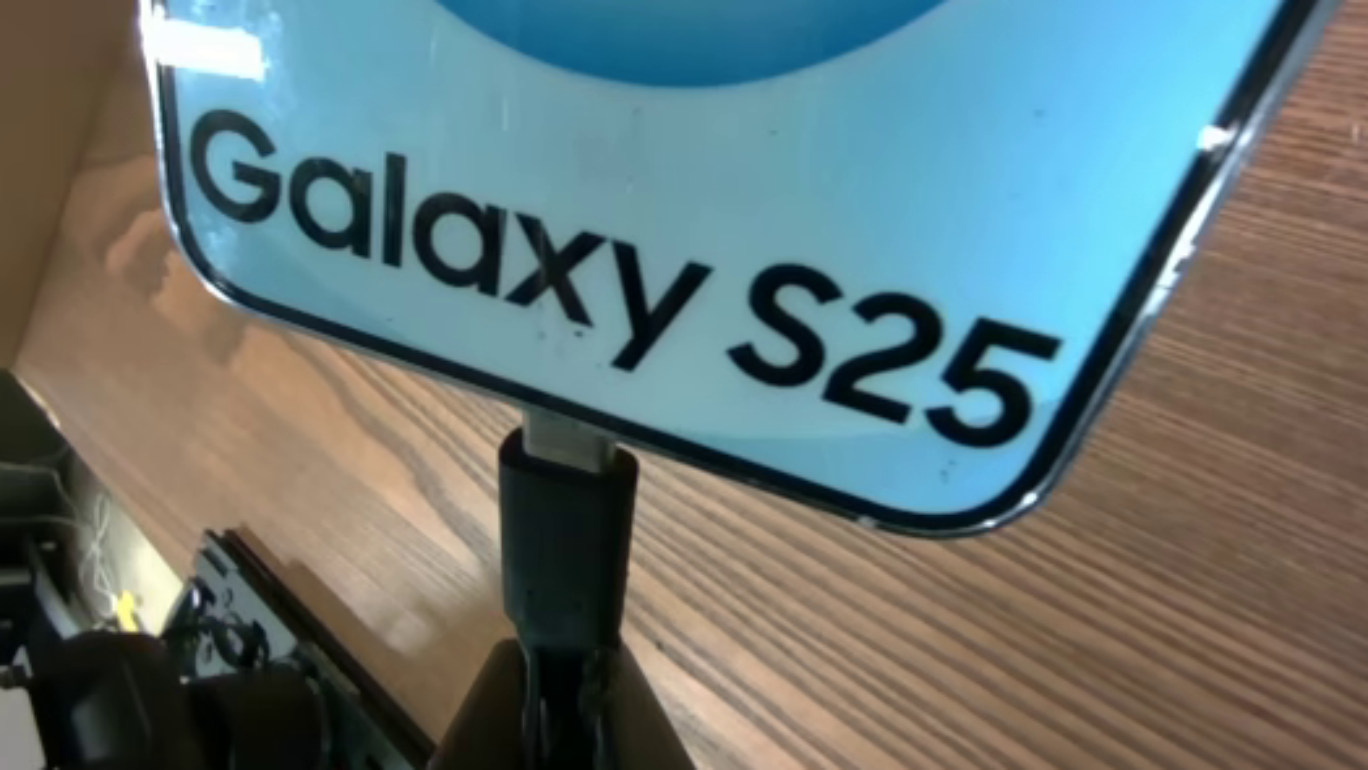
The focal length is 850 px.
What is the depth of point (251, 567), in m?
0.502
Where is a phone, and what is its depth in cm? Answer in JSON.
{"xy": [625, 137], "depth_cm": 5.5}
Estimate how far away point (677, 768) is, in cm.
6.4
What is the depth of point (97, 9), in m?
0.708
